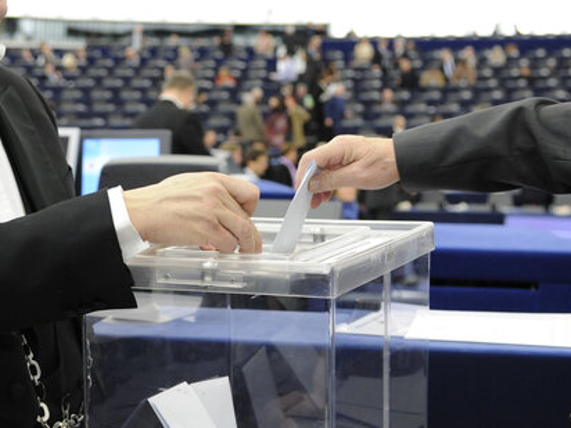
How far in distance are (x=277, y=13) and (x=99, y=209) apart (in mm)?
23435

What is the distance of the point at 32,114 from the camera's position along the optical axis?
1.52 meters

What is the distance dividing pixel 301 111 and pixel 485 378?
1102 centimetres

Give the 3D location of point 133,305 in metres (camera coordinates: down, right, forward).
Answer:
(0.10, -0.17, 1.01)

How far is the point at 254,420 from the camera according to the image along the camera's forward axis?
1049 millimetres

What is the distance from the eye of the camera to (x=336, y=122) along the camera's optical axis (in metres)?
13.3

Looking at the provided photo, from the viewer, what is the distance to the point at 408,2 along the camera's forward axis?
2327 centimetres

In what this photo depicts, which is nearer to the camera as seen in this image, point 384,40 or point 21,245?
point 21,245

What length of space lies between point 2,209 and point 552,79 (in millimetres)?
14467

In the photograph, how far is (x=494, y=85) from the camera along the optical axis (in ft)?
49.1

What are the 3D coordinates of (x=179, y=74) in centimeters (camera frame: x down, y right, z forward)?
(-106, -81, 716)

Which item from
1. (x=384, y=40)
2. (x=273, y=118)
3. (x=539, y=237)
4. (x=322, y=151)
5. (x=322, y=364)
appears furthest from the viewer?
(x=384, y=40)

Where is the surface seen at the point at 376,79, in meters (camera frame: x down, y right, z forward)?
(-2.23, 1.50, 15.79)

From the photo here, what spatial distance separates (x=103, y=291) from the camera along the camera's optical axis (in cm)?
100

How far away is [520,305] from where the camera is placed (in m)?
2.77

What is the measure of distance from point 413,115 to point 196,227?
13.2 metres

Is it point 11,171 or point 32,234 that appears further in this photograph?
point 11,171

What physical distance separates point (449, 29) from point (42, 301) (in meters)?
22.6

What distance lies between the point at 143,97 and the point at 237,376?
609 inches

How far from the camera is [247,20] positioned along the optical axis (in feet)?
78.9

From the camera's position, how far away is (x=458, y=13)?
22887 mm

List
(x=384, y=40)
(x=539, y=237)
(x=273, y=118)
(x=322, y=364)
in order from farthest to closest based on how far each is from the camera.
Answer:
(x=384, y=40) > (x=273, y=118) > (x=539, y=237) > (x=322, y=364)
